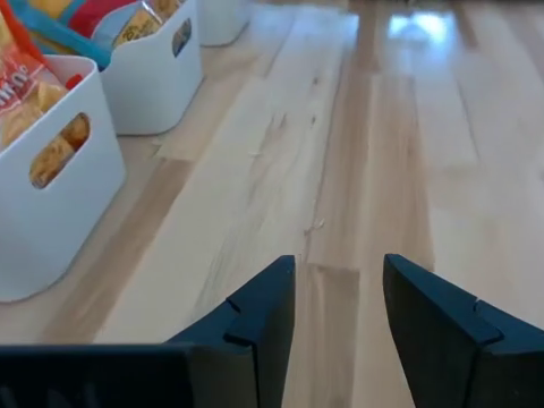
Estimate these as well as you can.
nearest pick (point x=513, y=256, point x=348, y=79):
point x=513, y=256
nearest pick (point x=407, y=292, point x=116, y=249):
point x=407, y=292
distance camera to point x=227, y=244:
9.3 in
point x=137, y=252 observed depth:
9.3 in
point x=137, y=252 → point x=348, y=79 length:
11.1 in
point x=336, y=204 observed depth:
10.0 in
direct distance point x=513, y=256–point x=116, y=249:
9.7 in
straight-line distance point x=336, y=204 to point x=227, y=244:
3.1 in
